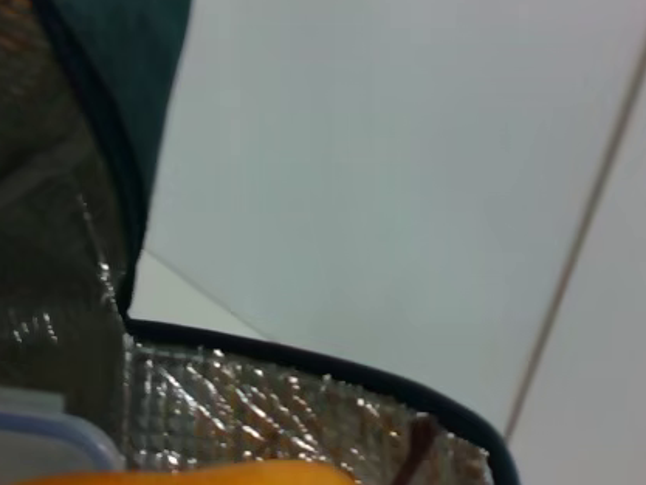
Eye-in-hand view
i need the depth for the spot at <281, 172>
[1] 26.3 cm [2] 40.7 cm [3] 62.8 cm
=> [2] 40.7 cm
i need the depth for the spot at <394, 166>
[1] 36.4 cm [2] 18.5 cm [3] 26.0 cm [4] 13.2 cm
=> [1] 36.4 cm
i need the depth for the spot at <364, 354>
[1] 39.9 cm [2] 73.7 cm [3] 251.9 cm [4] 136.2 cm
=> [1] 39.9 cm
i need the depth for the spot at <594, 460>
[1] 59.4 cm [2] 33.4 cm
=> [2] 33.4 cm
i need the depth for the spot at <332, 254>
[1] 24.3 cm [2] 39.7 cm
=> [2] 39.7 cm
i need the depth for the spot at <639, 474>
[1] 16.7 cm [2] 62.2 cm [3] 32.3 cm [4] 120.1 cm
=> [3] 32.3 cm
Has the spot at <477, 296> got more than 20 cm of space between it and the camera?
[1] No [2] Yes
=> [2] Yes
